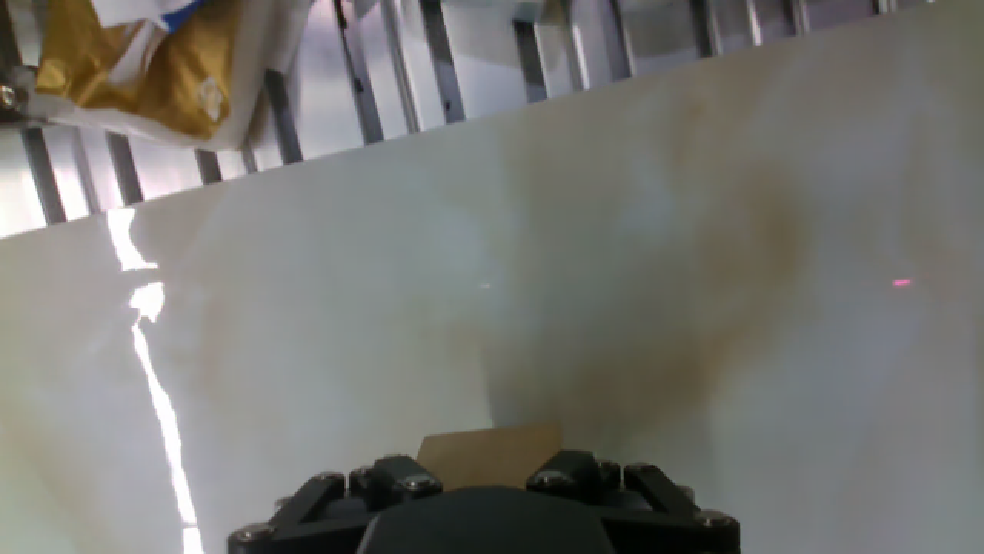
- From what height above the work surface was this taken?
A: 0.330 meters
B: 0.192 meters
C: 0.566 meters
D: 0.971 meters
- A
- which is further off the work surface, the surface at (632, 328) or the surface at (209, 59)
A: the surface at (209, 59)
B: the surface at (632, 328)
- A
